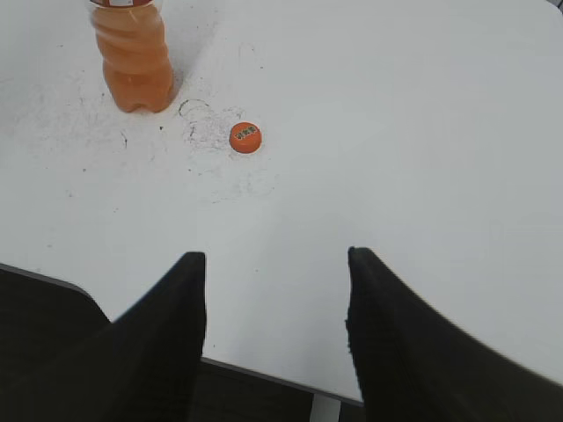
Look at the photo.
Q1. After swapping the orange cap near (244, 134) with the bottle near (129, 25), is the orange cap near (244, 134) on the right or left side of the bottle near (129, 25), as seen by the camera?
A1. left

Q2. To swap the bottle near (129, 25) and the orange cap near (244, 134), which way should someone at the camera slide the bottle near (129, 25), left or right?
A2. right

